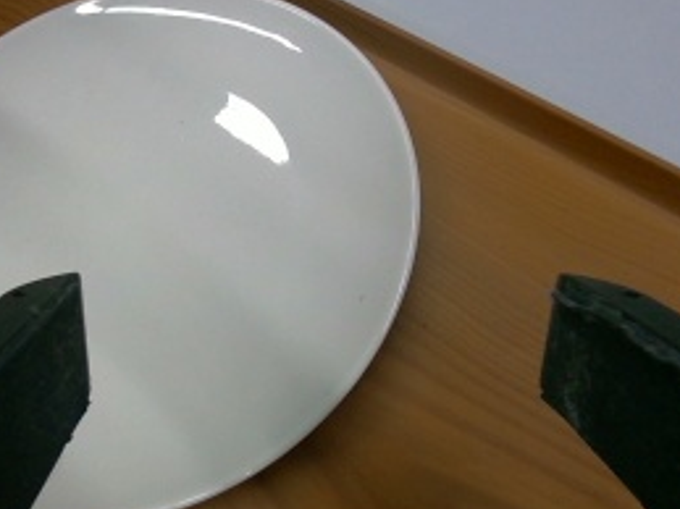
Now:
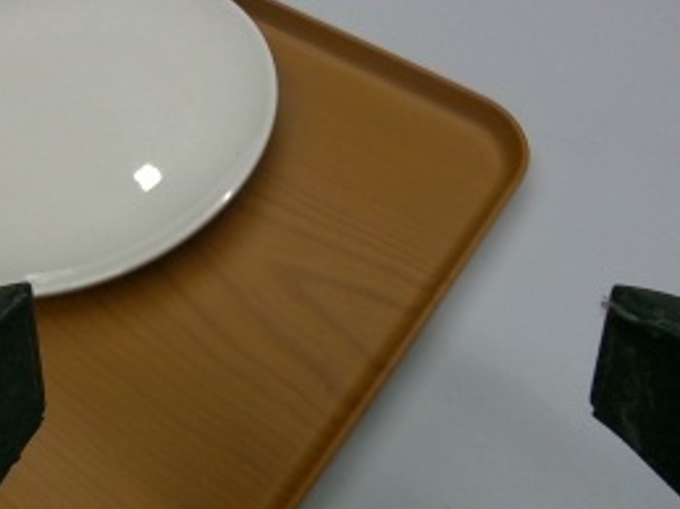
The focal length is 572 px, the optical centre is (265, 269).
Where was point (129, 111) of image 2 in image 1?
[211, 208]
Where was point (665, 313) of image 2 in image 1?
on the gripper
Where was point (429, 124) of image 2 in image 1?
[651, 239]
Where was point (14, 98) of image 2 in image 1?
[62, 183]
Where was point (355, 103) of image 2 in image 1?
[534, 200]
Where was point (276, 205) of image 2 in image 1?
[420, 370]
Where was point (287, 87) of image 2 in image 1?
[431, 171]
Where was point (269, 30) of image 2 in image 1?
[402, 77]
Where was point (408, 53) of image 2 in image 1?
[610, 114]
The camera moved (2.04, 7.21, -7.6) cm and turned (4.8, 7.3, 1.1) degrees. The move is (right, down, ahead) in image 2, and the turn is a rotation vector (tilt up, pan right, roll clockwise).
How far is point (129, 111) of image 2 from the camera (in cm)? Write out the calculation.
Same point in image 1: (211, 208)
Lens distortion: small
Corrected for the turn = (211, 208) rotated by (-4.8, -7.3, -1.1) degrees = (136, 257)
Shift in y = 257 − 111 = 146 px
Pixels from centre = 257 − 269 = -12 px
Depth = (focal length × move down − pixels from centre × move ahead) ÷ shift = (572 × 7.21 − (-12) × (-7.6)) ÷ 146 = (4124.12 − 91.2) ÷ 146 = 4032.92 ÷ 146 = 27.6 cm
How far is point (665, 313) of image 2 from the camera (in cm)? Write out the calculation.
Same point in image 1: it moves with the camera, so can't triangulate
Depth by eye ≈ 7.7 cm
